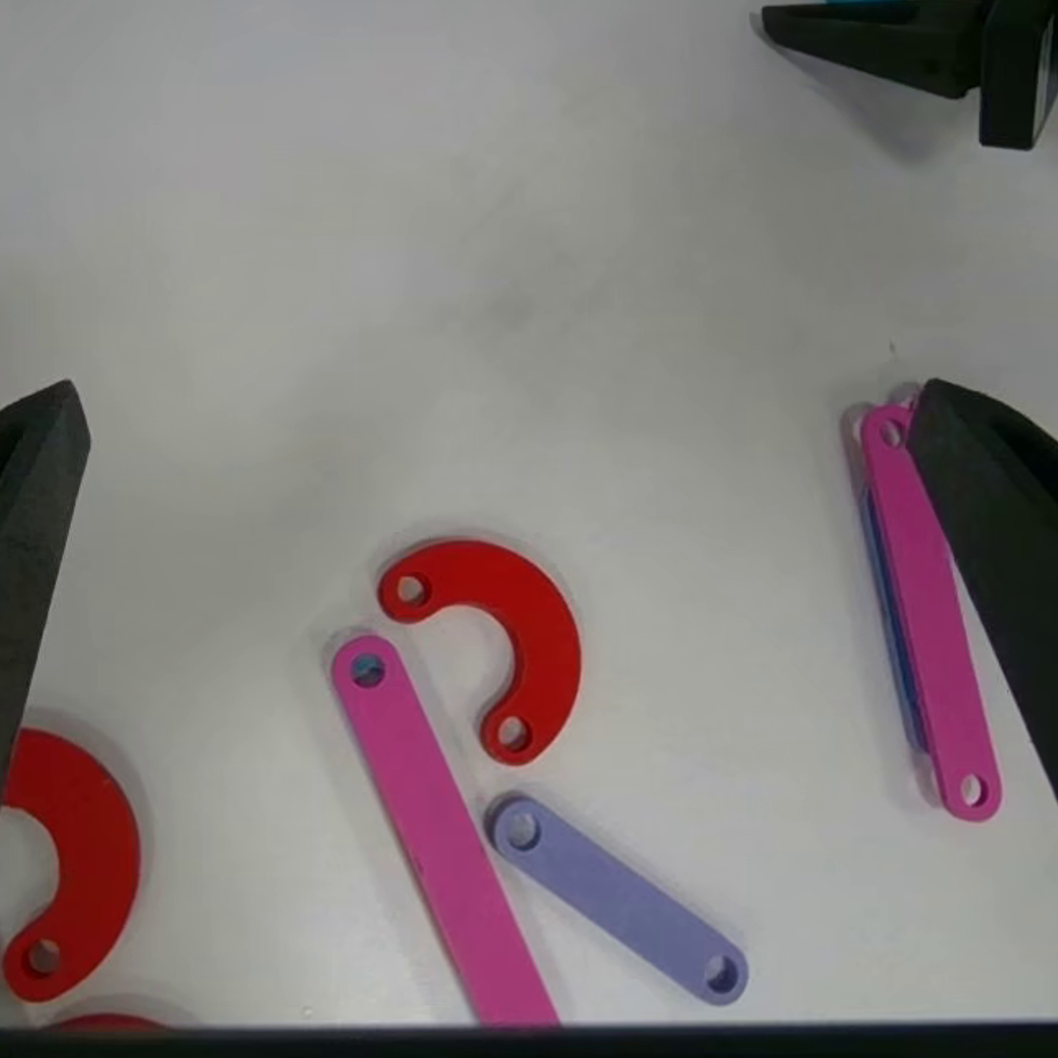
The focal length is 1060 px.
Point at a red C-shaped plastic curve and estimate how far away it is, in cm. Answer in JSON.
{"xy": [61, 789], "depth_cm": 27.7}
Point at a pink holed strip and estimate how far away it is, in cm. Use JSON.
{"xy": [404, 759], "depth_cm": 29.3}
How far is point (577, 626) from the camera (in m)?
0.319
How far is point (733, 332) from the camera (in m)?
0.348
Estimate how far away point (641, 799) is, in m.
0.312
